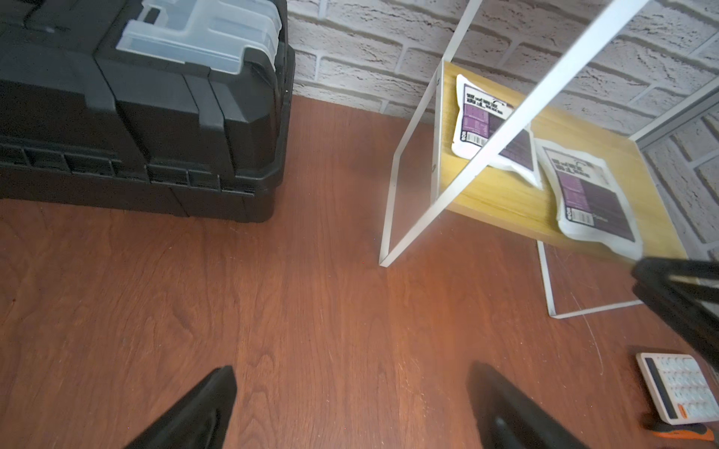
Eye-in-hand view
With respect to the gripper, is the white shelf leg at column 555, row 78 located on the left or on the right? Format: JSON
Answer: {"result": "right"}
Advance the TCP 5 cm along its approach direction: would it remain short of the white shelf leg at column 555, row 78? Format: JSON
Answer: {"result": true}
